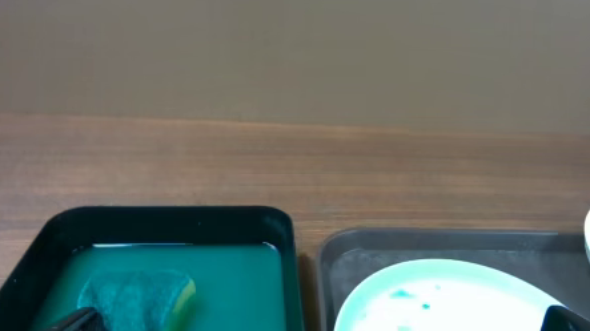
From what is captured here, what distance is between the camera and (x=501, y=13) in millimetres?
541

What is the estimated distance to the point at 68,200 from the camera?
1.397 ft

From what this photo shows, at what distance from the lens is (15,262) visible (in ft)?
1.146

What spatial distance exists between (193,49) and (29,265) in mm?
336

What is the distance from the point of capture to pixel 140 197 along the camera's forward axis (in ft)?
1.428

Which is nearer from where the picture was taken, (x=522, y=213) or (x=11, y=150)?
(x=522, y=213)

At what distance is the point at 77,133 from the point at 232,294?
344 millimetres

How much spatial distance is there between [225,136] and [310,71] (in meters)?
0.140

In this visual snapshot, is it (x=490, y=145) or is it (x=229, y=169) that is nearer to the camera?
(x=229, y=169)

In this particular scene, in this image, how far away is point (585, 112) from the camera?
0.614m

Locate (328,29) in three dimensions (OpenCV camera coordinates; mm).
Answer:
(43, -170, 546)

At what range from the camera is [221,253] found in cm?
36.1

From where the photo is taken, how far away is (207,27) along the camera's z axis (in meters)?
0.541

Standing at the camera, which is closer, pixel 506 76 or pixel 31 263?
pixel 31 263

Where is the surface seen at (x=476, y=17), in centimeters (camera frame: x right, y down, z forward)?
(23.3, -19.0, 54.3)

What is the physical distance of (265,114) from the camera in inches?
23.70

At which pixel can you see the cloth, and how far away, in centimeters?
(137, 323), 26.1 centimeters

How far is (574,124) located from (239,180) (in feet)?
1.680
